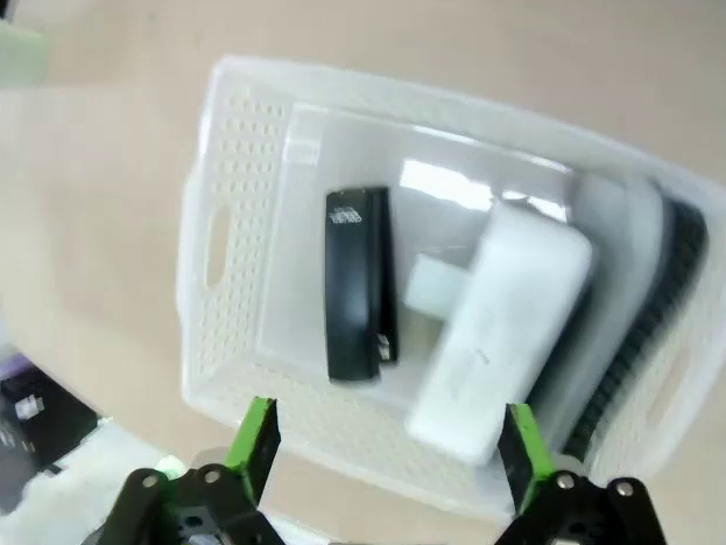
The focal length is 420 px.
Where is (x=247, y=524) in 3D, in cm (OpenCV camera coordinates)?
(-2.4, 5.2, 7.5)

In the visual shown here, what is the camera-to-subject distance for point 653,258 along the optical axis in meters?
0.15

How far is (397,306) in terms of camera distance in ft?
0.90

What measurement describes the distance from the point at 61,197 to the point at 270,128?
0.31 m

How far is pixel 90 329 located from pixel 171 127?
275mm

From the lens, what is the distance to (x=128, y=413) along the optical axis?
1.448 ft

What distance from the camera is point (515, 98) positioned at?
0.22 metres

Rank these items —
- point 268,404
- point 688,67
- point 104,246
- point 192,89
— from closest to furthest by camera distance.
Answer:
point 268,404 → point 688,67 → point 192,89 → point 104,246

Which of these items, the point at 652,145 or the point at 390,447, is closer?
the point at 652,145

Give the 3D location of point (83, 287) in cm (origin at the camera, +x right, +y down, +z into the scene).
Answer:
(-31.7, 1.5, 41.0)

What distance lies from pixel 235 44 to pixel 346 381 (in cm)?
24.6

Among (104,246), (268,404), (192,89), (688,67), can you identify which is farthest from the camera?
(104,246)

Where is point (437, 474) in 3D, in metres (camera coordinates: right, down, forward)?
(0.045, 0.121, 0.233)

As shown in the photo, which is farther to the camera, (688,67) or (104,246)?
(104,246)

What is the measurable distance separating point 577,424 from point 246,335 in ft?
0.78

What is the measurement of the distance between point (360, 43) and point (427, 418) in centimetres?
22.5

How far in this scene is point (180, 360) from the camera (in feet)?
1.23

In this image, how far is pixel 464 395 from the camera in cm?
20.3

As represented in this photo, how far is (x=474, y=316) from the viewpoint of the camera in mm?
191

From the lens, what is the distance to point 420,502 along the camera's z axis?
1.051ft

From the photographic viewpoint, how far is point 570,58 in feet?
0.65

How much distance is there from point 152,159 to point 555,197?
1.015ft

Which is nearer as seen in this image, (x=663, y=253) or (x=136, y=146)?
(x=663, y=253)
